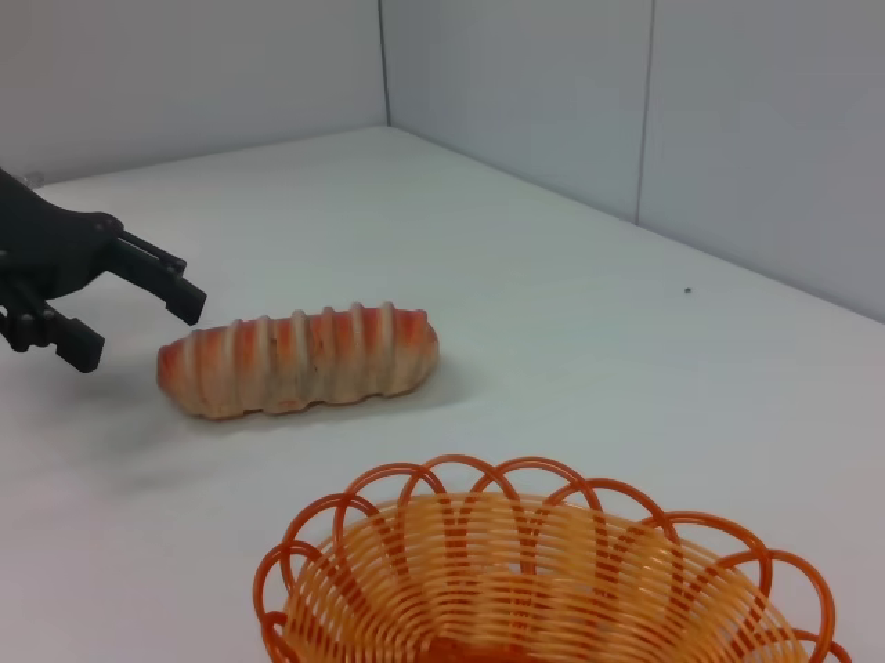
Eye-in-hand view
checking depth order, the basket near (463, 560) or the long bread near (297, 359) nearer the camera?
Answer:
basket
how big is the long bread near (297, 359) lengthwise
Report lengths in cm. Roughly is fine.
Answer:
14
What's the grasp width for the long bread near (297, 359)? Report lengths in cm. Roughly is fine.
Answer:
5
